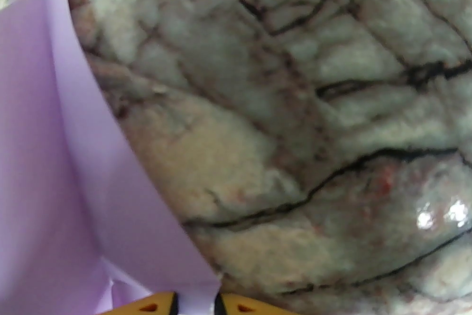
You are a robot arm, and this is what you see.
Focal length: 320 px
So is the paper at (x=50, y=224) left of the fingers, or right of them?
left

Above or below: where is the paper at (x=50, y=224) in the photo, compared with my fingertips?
above

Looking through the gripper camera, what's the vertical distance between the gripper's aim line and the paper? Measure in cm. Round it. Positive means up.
2

